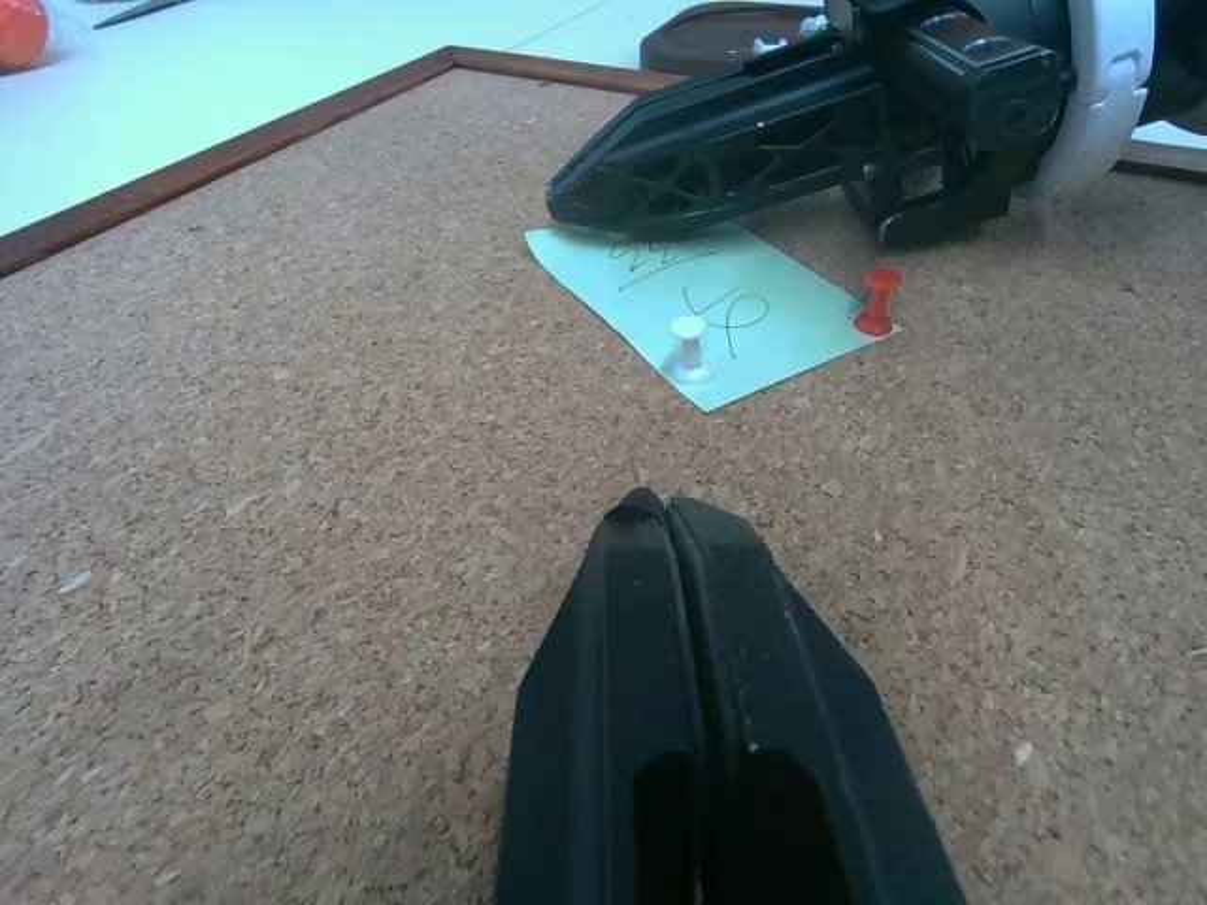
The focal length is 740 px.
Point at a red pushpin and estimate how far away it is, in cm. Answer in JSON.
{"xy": [874, 321], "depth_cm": 15.0}
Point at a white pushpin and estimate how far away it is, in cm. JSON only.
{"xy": [689, 329], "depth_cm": 14.0}
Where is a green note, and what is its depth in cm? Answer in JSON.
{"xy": [777, 319], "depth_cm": 15.6}
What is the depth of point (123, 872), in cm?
8.3
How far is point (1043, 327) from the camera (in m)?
0.150
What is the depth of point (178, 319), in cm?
16.6
